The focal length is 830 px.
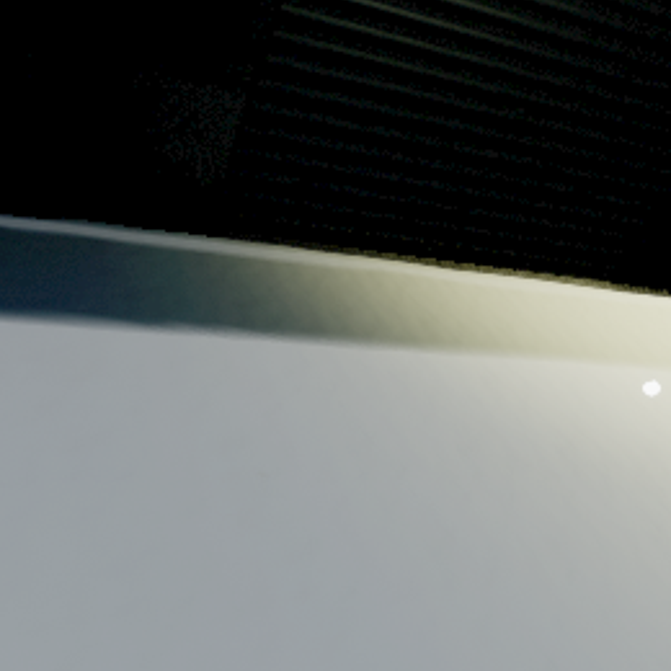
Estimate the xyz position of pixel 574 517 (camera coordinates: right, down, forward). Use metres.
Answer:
(1.03, 0.83, 3.88)

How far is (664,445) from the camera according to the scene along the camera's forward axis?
4982 mm

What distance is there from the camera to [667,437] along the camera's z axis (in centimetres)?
511

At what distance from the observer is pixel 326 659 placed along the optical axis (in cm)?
248

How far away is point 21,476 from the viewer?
2.67 m

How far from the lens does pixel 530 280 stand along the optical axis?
6.95 meters

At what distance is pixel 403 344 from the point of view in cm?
495

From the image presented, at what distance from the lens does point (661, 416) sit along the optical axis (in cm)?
535

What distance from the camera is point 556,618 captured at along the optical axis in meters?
3.15

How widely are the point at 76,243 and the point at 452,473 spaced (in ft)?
7.70

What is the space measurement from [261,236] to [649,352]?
279 cm

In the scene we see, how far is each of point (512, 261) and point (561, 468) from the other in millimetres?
3454

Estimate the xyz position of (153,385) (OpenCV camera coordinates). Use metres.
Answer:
(-0.79, 0.21, 3.54)

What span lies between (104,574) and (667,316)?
235 inches

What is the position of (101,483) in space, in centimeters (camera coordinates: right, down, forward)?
(-82, 52, 281)

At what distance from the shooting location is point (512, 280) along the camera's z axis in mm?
6800

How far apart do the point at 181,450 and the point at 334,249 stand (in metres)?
3.48
